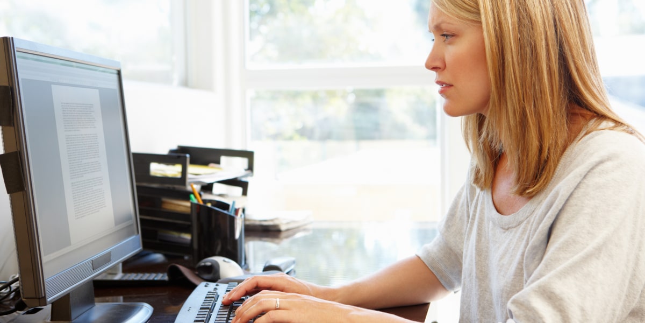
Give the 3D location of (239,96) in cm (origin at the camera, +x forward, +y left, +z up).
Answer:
(261, 38, 30)

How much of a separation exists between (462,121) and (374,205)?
1448 mm

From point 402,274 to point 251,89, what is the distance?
1.67 meters

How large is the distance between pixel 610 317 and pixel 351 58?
1956 mm

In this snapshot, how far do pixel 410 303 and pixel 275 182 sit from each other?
1.60 meters

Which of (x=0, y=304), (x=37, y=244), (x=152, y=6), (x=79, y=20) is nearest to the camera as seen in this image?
(x=37, y=244)

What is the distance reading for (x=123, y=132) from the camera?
109 centimetres

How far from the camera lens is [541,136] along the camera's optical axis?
0.87 metres

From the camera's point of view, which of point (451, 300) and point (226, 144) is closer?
point (451, 300)

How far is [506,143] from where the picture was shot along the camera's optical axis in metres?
0.93

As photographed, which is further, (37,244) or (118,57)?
(118,57)

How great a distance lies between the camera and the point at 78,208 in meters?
0.90

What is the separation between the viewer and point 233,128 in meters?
2.57

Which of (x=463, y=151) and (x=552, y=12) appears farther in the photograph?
(x=463, y=151)

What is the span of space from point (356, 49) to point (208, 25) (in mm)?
659

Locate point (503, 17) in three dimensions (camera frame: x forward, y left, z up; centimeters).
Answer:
(86, -28, 22)

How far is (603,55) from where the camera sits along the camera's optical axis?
2363mm

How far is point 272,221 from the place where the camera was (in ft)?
5.89

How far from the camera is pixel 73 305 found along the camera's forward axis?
3.01 ft

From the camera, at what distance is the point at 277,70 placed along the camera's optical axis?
2561 mm

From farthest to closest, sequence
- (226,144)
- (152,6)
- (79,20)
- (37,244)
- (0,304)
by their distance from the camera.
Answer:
(226,144) > (152,6) > (79,20) > (0,304) > (37,244)

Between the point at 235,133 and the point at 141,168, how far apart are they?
3.68ft

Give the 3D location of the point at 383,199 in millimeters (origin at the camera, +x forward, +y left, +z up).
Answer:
(2605, -282, -178)
